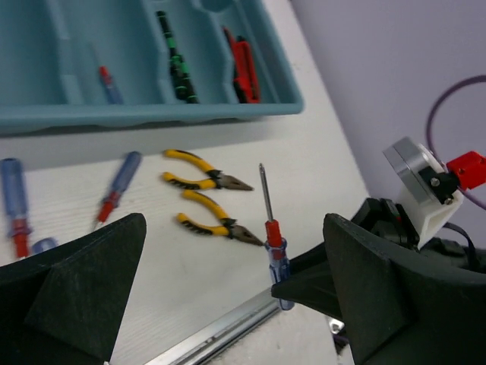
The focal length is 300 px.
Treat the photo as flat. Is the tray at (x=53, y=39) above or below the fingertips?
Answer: Above
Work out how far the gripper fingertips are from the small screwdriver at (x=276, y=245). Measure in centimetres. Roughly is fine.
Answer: 11 cm
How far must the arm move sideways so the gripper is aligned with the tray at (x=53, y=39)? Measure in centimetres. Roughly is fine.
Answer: 19 cm to the left
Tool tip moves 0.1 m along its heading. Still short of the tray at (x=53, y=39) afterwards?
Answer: Yep
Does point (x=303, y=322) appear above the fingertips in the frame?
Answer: Nope
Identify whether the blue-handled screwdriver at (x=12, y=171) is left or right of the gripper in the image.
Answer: Left
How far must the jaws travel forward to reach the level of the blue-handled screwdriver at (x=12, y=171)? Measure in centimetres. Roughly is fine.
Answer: 12 cm
